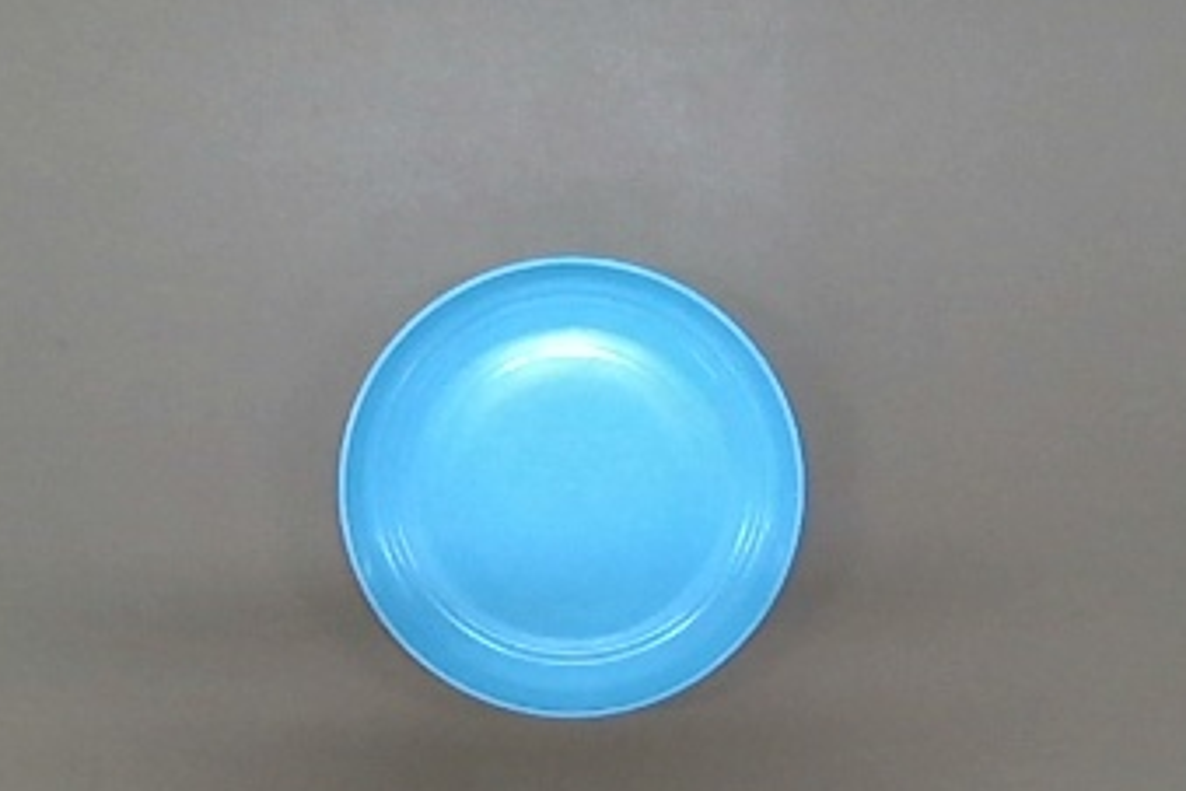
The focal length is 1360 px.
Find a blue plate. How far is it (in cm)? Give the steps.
Position in the image: (572, 446)
Endpoints: (341, 488), (802, 488)
Size in pixels = 802 − 341 = 461 px
Physical size ≈ 19.8 cm
Distance = focal length × physical size / size in pixels = 1360 × 19.8 / 461 = 58.4 cm
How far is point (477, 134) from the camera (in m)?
0.59
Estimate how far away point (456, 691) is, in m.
0.61
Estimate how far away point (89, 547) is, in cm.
60.2
